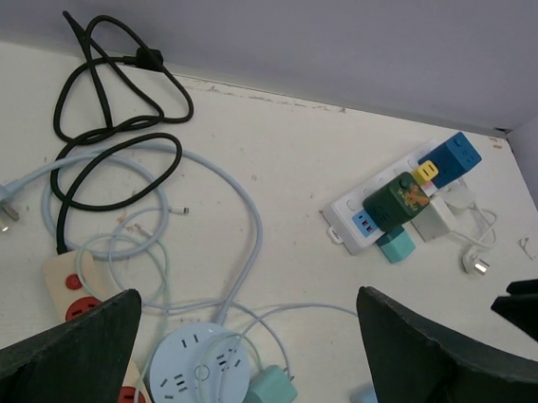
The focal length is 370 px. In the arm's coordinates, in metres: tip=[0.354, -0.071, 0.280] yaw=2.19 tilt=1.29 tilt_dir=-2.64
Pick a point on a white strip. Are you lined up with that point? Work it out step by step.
White strip: pixel (344, 213)
Spot straight below the gripper: (167, 353)
Gap right in the image ≈ 0.219 m
Gap up in the image ≈ 0.192 m
Image right, in the arm's axes = (cos(yaw), sin(yaw)) = (cos(2.19), sin(2.19)) = (-0.580, 0.814)
Image up, in the arm's axes = (-sin(yaw), cos(yaw)) = (-0.814, -0.580)
Move = gap right * image right + gap up * image up = 0.219 * (-0.580, 0.814) + 0.192 * (-0.814, -0.580) = (-0.283, 0.067) m
New position = tip + move = (0.354, -0.071) + (-0.283, 0.067) = (0.071, -0.004) m
Length of the move = sqrt((-0.283)^2 + 0.067^2) = 0.291 m
Lined up (within 0.02 m)? 0.291 >= 0.02, so no
